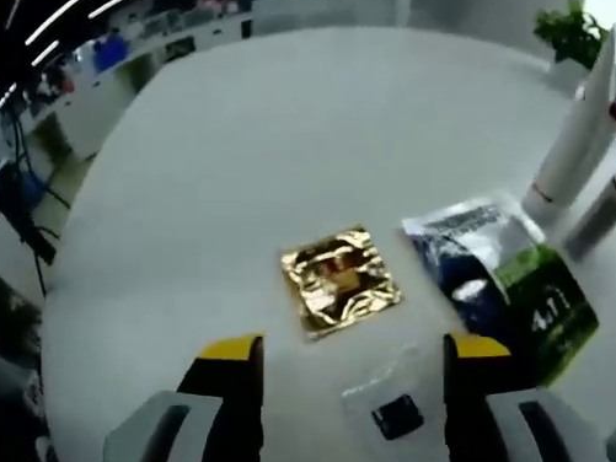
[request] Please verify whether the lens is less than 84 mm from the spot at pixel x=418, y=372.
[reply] No.
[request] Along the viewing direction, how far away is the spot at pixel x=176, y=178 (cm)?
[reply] 24.2 cm.
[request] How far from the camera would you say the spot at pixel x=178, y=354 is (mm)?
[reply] 139 mm.
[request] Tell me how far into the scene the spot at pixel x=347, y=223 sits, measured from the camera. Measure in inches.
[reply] 7.3 in.
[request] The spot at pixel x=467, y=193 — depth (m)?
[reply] 0.192 m.
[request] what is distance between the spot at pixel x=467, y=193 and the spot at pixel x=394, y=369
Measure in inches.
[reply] 6.2 in.
